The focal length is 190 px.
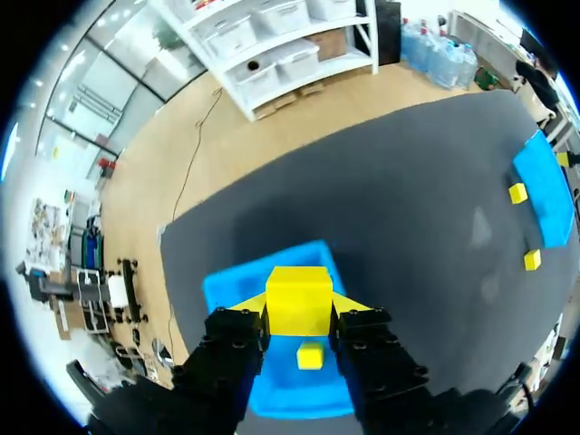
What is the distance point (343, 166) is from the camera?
0.283m

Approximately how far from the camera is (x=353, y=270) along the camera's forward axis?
247mm

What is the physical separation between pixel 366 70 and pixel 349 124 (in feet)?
2.267

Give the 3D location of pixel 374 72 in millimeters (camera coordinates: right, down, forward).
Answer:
(625, -1234, 1121)

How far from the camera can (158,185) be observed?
1.479 meters

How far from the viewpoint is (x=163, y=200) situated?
4.602 feet

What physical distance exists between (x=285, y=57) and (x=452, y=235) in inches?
51.87

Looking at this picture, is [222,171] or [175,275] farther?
[222,171]

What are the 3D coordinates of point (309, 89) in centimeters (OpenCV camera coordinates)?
(8.0, -100.9, 120.2)

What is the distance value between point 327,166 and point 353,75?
4.868ft

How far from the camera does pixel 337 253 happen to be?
0.258 metres

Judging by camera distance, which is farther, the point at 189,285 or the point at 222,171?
the point at 222,171

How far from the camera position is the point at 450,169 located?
23.4 cm

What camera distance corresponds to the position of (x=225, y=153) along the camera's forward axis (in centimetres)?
130.6

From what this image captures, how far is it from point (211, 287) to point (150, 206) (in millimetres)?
1828

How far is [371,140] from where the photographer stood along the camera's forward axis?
0.280 meters

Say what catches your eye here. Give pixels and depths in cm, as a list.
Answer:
- yellow cube [300, 298]: 8.9 cm

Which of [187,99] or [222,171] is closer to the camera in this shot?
[222,171]
